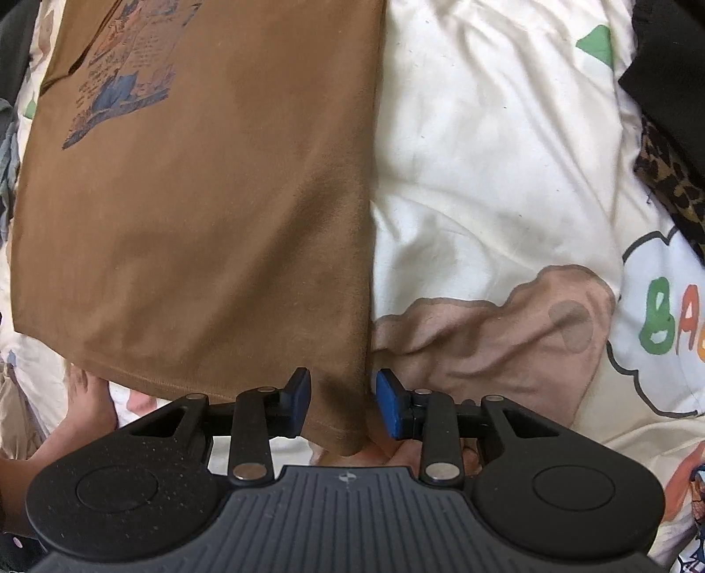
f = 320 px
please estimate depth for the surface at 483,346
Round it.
16 centimetres
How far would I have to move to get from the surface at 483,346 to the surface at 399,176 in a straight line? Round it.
10 centimetres
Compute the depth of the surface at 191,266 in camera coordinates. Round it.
17 centimetres
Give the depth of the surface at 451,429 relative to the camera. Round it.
7 centimetres
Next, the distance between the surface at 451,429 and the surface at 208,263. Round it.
15 centimetres
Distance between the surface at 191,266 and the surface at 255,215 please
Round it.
5 centimetres
